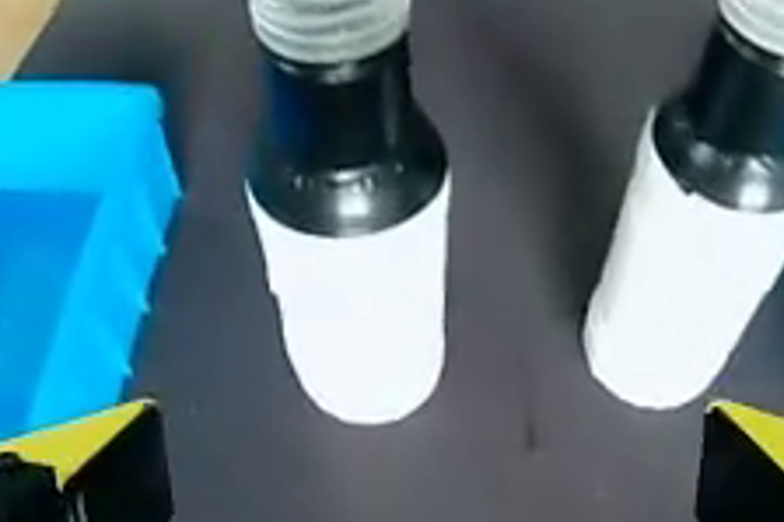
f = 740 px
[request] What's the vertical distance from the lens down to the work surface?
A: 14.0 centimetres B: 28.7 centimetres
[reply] B
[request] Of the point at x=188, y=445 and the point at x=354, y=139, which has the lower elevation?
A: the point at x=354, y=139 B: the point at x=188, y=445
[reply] B
